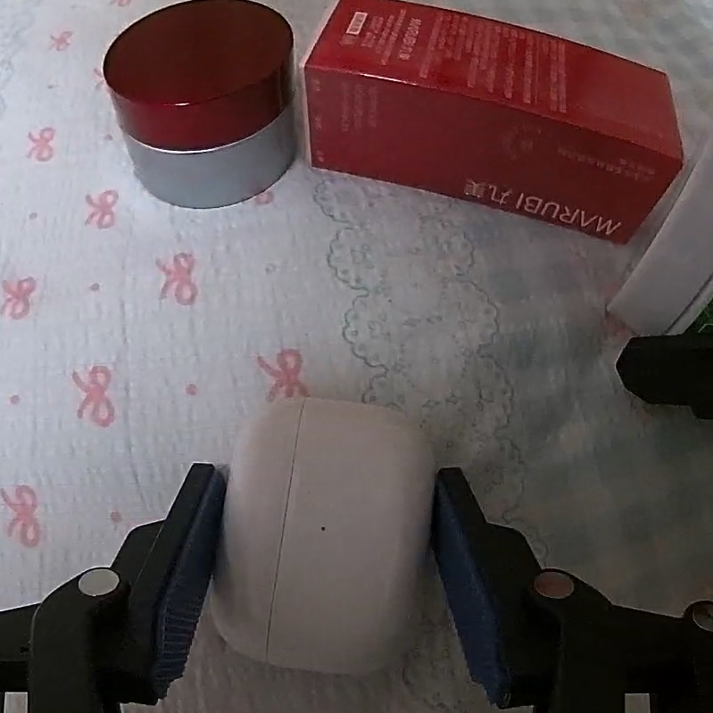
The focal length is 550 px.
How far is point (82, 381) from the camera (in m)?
0.14
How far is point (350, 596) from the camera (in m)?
0.10
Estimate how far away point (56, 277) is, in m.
0.15
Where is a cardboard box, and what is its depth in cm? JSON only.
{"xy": [453, 103], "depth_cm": 12.9}
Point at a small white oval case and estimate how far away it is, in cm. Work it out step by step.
Location: (329, 482)
Edge pixels: (223, 520), (427, 550)
Size in pixels = sqrt((427 - 223)**2 + (550 - 520)**2) = 206 px
True size ~ 4.1 cm
Distance from the camera = focal length * true size / size in pixels = 550 * 4.1 / 206 = 10.9 cm
